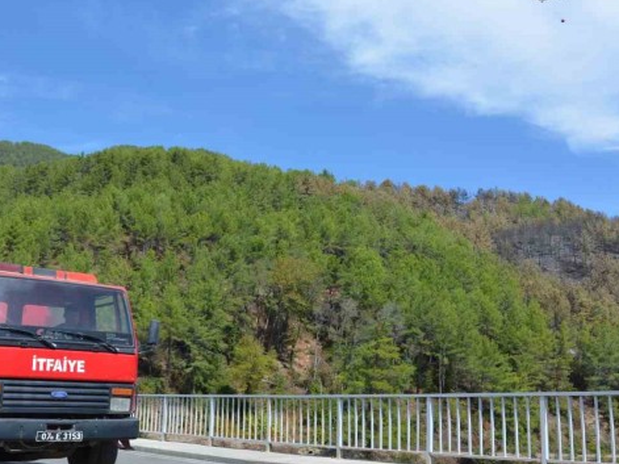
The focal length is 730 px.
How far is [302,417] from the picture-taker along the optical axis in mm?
13644

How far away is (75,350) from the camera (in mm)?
8370

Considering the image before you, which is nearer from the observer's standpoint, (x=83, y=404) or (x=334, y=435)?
(x=83, y=404)

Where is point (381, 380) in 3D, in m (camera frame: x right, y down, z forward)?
(6.34, 13.08, 64.51)

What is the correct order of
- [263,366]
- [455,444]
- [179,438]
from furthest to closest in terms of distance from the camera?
[263,366] > [179,438] > [455,444]

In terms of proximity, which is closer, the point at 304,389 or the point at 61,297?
the point at 61,297

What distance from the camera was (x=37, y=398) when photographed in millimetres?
8069

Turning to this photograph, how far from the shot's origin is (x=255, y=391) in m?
66.5

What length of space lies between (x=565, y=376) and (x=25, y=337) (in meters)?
80.6

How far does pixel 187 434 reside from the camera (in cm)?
1695

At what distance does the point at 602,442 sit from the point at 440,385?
217 feet

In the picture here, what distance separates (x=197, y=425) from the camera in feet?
54.4

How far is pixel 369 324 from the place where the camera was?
7366cm

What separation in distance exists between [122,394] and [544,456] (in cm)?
539

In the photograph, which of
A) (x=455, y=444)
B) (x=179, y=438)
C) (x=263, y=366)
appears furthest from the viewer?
(x=263, y=366)

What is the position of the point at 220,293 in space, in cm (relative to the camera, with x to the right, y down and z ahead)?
(-918, 633, 7428)

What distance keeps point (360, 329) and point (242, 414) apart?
194ft

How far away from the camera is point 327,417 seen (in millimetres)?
13237

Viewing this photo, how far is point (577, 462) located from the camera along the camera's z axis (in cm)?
914

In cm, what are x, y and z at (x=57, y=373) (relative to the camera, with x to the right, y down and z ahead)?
(-289, 162, 823)

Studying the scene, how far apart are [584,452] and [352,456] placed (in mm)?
7284

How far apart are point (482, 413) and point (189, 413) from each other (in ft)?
27.6

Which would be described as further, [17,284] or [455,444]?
[455,444]
